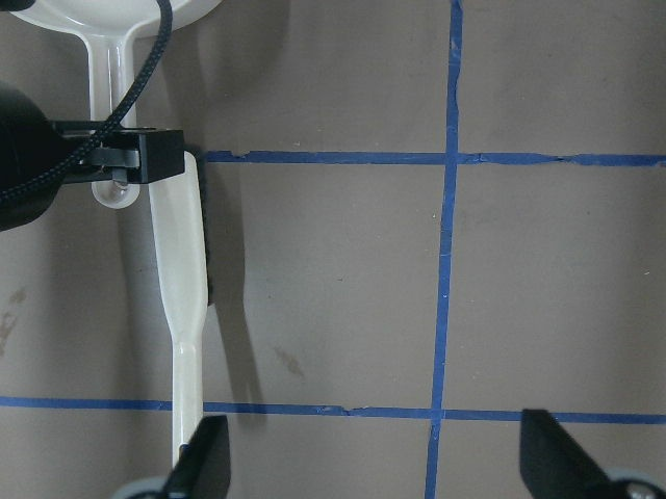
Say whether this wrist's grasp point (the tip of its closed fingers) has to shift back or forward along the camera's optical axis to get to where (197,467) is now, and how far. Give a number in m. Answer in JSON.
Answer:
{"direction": "back", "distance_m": 0.044}

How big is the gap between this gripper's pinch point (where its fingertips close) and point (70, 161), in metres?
0.19

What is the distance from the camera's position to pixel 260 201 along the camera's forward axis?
432 millimetres

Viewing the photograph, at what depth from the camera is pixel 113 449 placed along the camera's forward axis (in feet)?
1.58

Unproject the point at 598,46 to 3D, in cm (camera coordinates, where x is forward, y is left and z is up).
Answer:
(40.0, -21.9, 16.9)

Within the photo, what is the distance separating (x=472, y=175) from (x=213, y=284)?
253 millimetres

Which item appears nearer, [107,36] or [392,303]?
[107,36]

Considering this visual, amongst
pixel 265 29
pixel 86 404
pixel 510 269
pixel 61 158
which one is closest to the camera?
pixel 61 158

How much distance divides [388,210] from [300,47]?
0.16m

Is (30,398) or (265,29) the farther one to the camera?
(30,398)

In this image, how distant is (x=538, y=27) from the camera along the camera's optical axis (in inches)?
15.69

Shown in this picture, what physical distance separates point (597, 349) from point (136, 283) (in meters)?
0.43

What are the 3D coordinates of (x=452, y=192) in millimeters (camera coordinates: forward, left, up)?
(426, -103, 50)

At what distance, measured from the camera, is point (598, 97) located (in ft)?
1.34

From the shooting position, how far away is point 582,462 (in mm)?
113

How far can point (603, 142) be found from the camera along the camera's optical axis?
1.360ft

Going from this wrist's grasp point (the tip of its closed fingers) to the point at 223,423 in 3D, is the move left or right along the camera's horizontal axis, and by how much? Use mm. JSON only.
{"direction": "left", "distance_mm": 45}

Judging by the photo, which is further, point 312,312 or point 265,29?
point 312,312

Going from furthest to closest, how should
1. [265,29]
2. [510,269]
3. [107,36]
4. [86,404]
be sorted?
[86,404] > [510,269] > [265,29] > [107,36]

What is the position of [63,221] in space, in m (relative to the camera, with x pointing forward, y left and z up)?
(0.440, 0.247, 0.025)

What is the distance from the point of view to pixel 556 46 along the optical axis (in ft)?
1.31

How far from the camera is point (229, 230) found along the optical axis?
43.8 centimetres

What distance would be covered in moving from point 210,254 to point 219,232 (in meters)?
0.02

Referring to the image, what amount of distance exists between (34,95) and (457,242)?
0.39 metres

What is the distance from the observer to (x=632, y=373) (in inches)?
17.84

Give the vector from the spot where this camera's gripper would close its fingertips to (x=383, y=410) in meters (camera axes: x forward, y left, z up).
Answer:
(0.307, -0.035, -0.098)

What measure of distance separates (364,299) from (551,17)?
286mm
